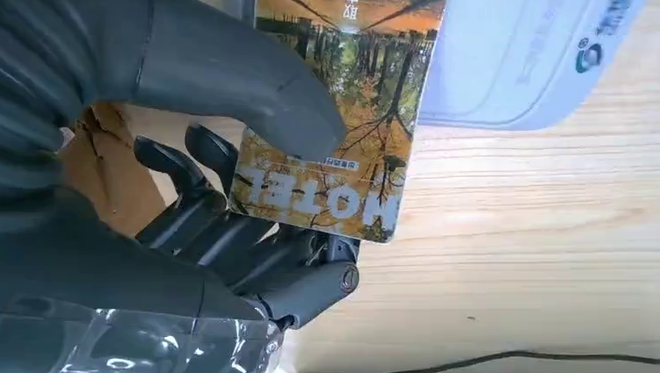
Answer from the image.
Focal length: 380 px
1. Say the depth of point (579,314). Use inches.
10.7 in.
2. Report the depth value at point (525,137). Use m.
0.167 m.
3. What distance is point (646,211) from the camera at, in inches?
7.7 in.
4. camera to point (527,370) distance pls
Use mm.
344 mm.
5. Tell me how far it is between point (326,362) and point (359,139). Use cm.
28.4 cm.
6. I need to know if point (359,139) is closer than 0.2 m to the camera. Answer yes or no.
Yes.
